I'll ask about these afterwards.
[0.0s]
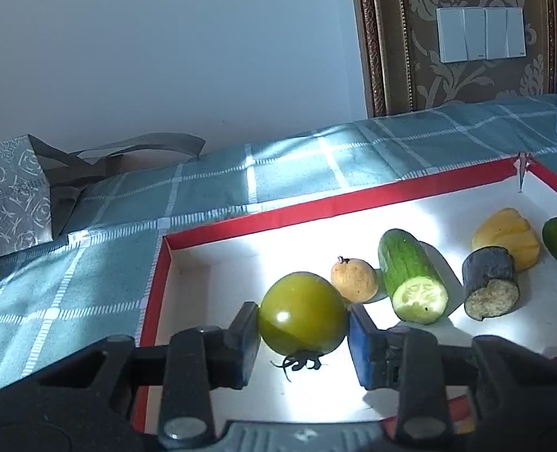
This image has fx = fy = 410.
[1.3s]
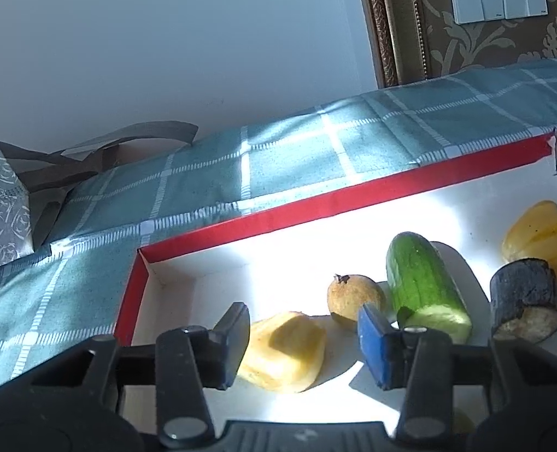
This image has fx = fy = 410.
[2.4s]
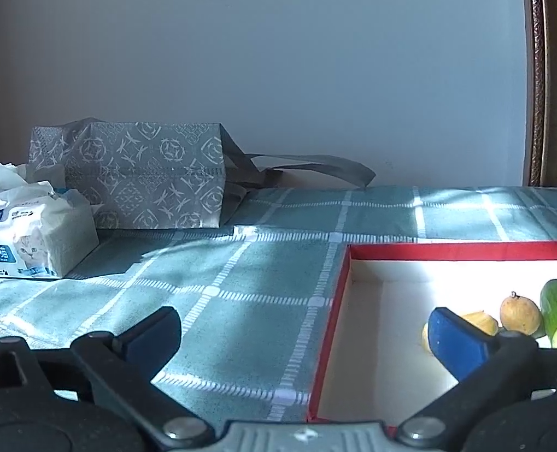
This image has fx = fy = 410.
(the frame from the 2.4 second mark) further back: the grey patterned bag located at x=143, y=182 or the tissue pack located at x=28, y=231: the grey patterned bag
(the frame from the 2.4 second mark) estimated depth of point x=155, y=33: 69.7 cm
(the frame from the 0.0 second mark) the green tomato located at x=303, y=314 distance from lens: 13.3 cm
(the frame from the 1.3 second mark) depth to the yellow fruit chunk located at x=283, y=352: 17.6 cm
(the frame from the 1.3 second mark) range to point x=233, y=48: 55.4 cm
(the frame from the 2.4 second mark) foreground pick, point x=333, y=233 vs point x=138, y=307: point x=138, y=307
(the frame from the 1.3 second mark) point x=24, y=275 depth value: 33.7 cm
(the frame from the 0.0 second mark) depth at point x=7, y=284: 34.6 cm
